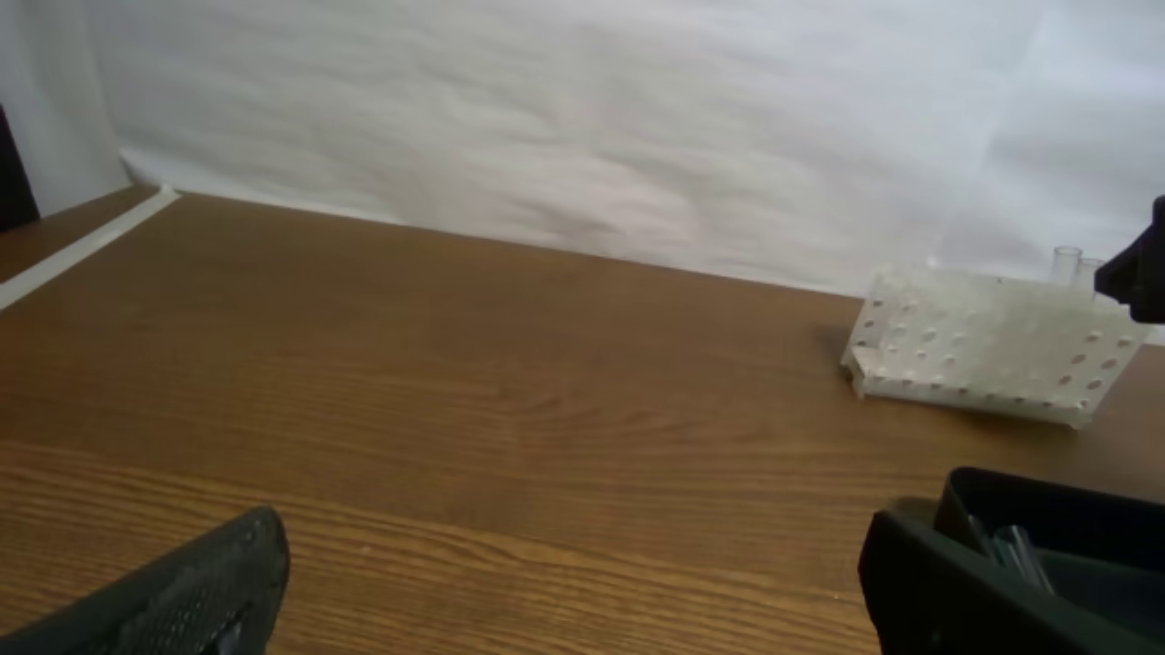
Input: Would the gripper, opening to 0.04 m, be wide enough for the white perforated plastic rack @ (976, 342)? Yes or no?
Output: no
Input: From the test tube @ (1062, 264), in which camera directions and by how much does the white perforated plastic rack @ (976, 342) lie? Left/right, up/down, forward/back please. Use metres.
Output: 0.183 m left, 0.073 m down, 0.141 m back
